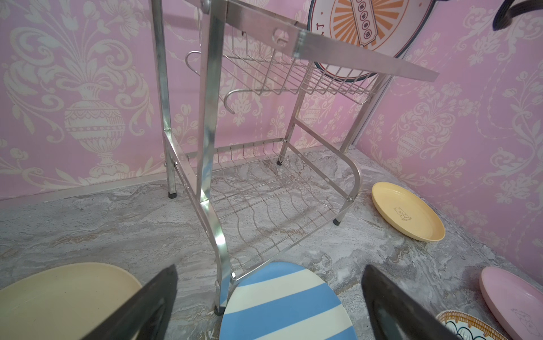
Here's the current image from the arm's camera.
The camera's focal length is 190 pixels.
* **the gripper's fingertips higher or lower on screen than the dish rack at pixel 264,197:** lower
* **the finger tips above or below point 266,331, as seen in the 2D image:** above
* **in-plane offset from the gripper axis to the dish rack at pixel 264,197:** 0.7 cm to the left; 18.8 cm down
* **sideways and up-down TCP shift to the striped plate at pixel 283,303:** 2.5 cm to the right; 22.9 cm down
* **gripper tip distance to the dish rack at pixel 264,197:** 37.9 cm
